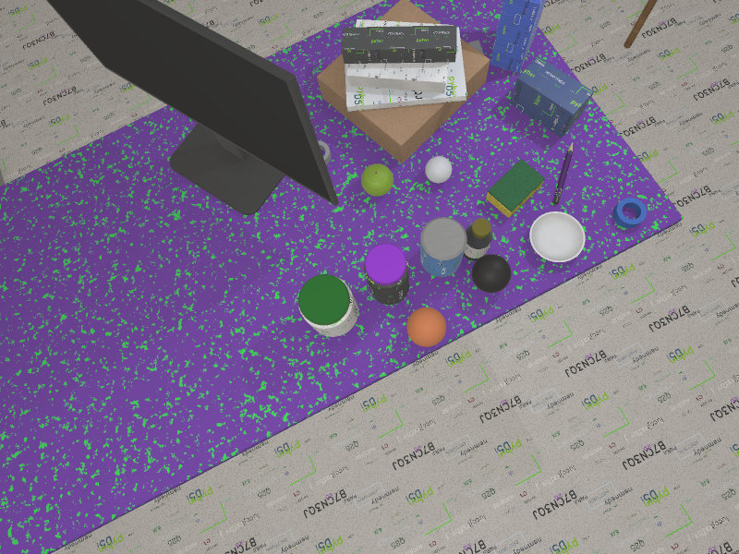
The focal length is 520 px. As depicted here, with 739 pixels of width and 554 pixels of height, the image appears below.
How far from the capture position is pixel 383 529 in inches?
66.07

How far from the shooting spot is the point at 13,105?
225.4 centimetres

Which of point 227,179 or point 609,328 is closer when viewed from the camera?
point 227,179

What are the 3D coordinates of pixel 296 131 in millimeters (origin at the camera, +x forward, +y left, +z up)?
(670, 95, 189)

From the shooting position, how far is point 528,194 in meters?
0.919

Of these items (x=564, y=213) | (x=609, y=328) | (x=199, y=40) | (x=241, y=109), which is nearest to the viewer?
(x=199, y=40)

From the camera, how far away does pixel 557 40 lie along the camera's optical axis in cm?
211.6

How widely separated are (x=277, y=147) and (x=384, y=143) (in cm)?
27.0

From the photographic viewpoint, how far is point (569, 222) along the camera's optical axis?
3.021 feet

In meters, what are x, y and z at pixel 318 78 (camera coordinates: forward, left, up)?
(0.980, 0.097, 0.378)

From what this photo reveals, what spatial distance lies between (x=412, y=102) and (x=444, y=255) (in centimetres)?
31.0

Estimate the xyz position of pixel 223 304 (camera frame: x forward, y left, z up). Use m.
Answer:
(0.947, 0.268, -0.050)

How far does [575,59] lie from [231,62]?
1.894m

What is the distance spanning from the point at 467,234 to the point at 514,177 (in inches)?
6.48

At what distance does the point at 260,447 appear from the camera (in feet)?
5.839

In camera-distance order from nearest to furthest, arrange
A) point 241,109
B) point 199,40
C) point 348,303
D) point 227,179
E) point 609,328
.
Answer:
point 199,40 < point 241,109 < point 348,303 < point 227,179 < point 609,328

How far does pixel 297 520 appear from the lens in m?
1.707

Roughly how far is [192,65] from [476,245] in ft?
1.638

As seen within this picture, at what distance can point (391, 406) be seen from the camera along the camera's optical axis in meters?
1.780

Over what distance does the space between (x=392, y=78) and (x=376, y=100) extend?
48mm

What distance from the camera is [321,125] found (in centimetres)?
103.0

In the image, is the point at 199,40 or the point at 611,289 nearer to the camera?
the point at 199,40

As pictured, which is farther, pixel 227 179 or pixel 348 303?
pixel 227 179
